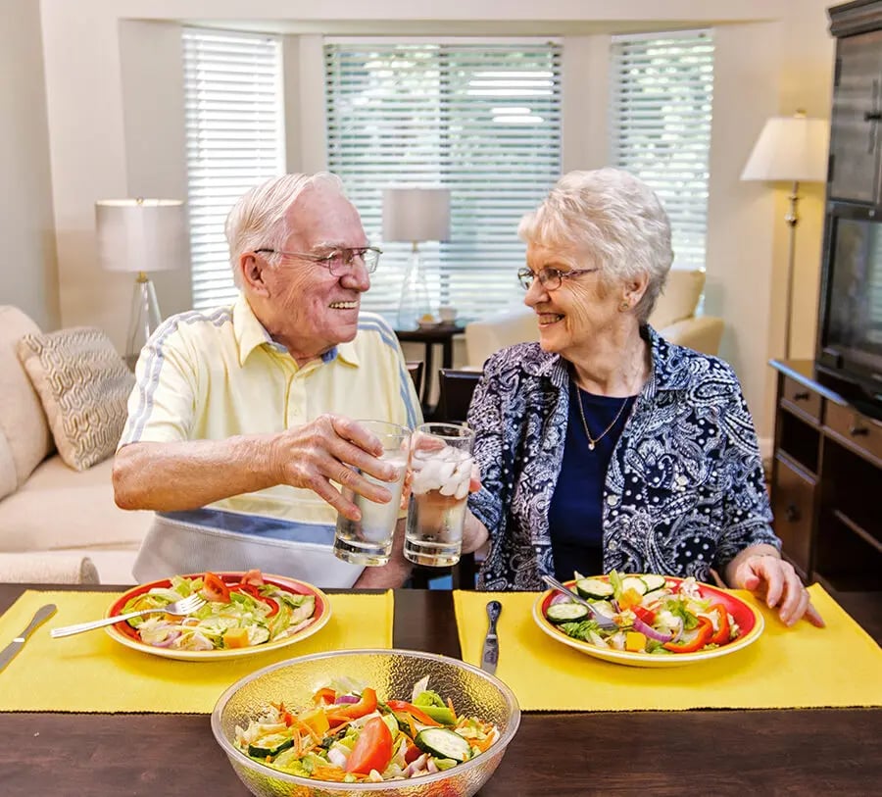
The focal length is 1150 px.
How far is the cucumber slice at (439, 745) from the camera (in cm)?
110.4
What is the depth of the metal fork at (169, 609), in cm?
148.4
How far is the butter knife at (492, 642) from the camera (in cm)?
146.3
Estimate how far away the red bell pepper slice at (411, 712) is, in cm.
118.3
